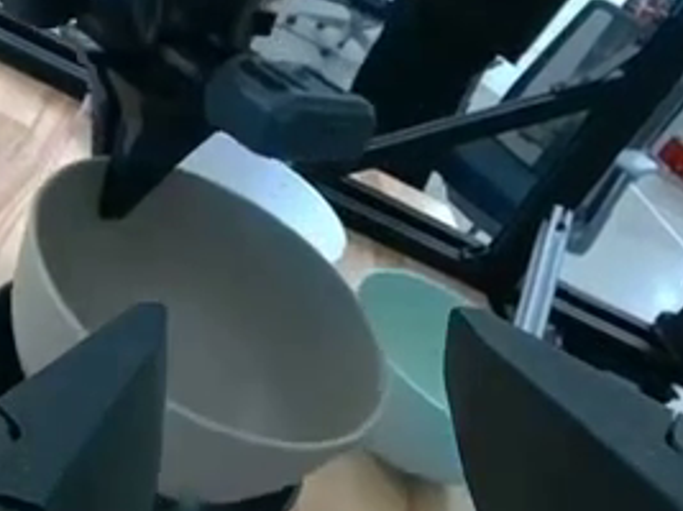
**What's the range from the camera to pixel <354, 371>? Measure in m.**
0.327 m.

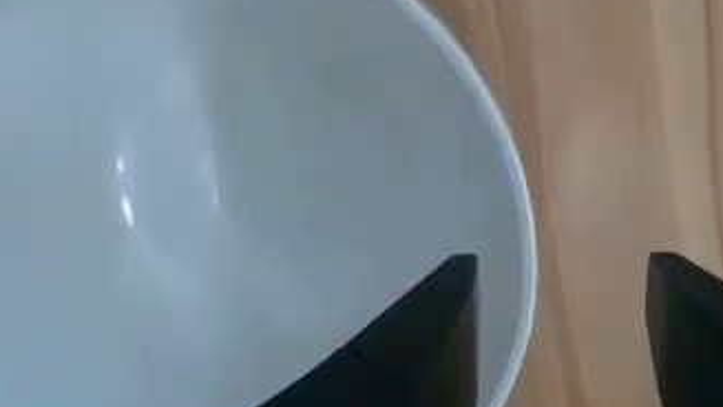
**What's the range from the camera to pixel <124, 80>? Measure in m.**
0.210 m.

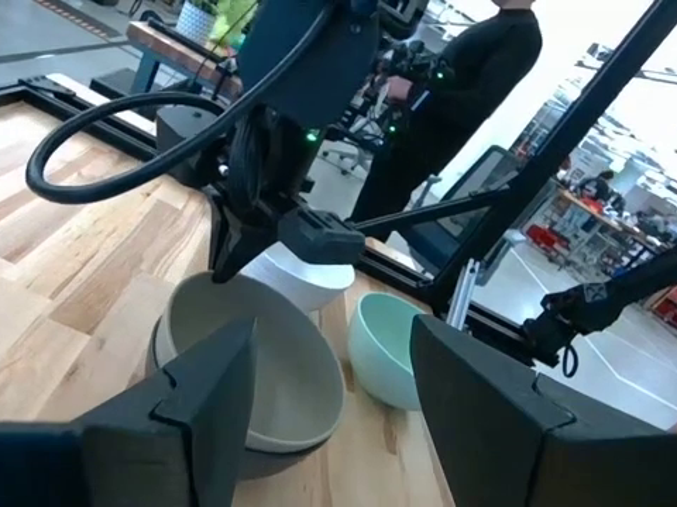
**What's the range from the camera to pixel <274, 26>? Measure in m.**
0.222 m.

